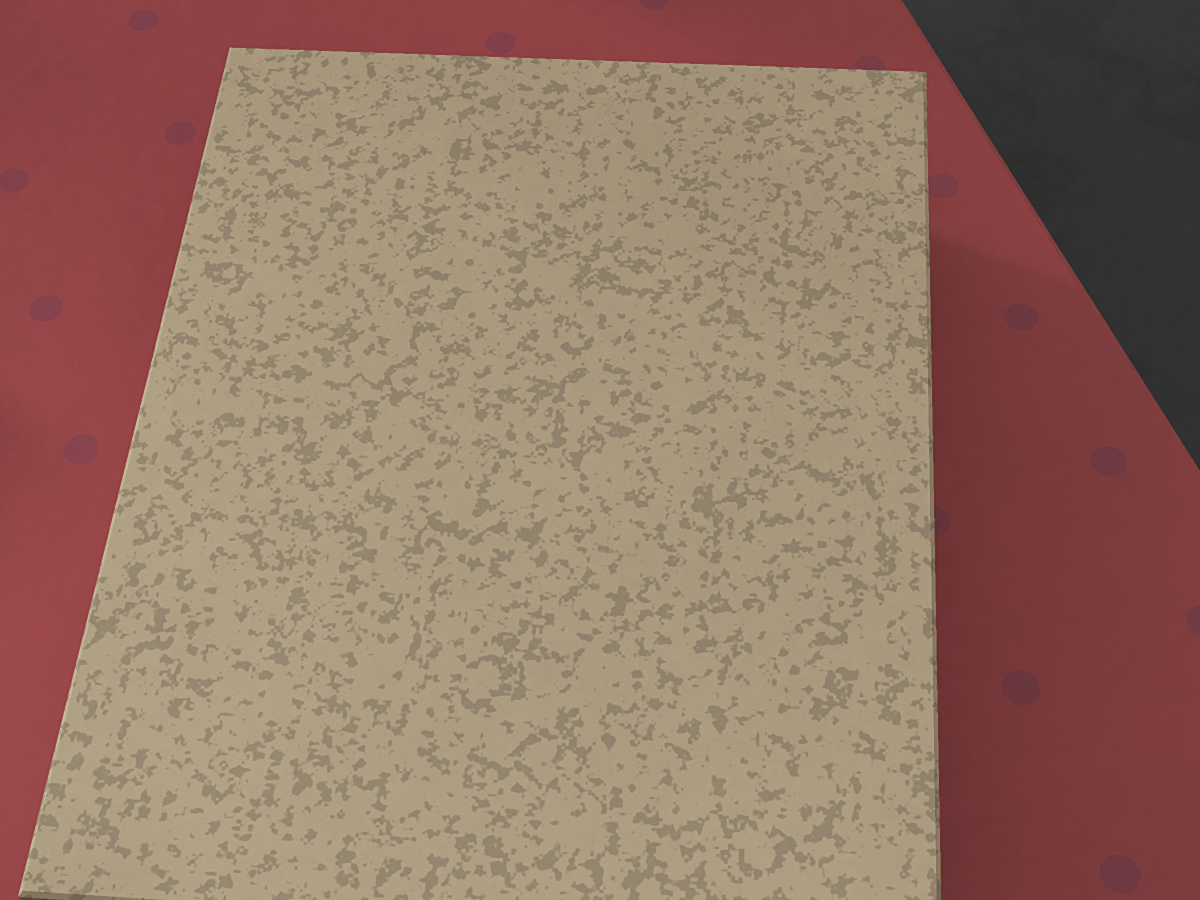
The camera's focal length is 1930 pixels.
Question: In this picture, how far from the camera is the spot at column 517, row 428? No need to be exact. Reply in plain English.
Answer: It's 35 centimetres away.

Question: In this picture, how far from the camera is the spot at column 9, row 394? No need to be exact. Reply in plain English.
Answer: It's 42 centimetres away.

Question: In this picture, how far from the camera is the spot at column 387, row 893? No need to be exact. Reply in plain English.
Answer: It's 31 centimetres away.

